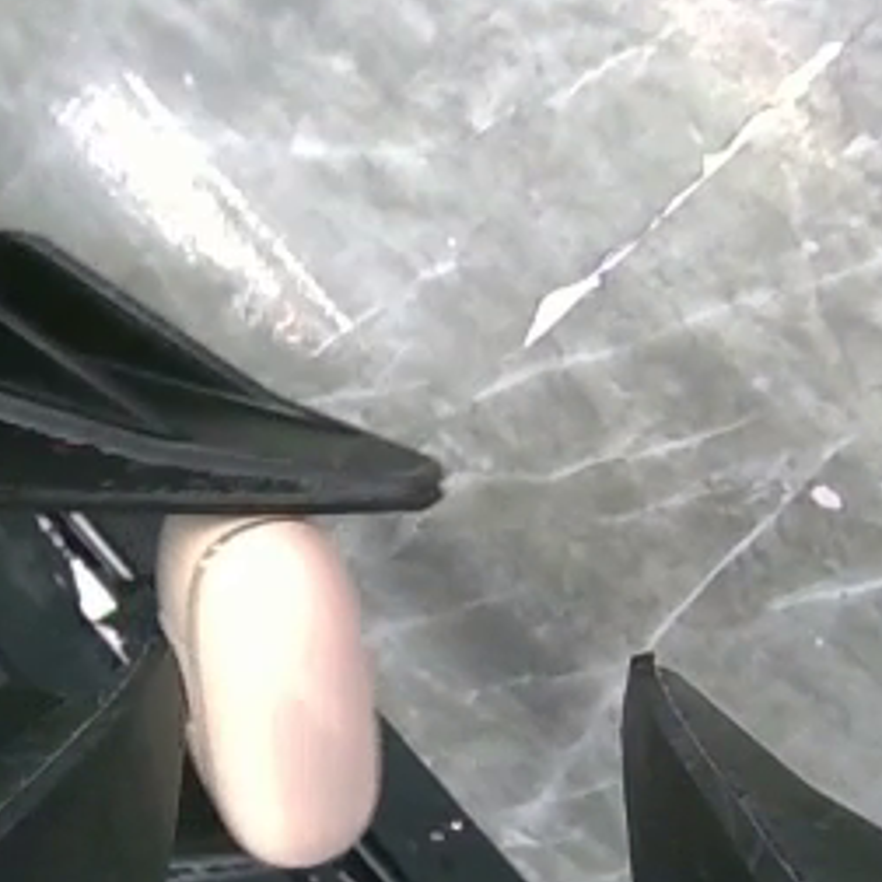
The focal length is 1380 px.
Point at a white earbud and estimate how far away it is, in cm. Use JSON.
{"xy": [257, 593], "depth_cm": 18.1}
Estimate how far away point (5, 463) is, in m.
0.168
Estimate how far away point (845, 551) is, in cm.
36.1
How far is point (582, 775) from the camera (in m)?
0.384
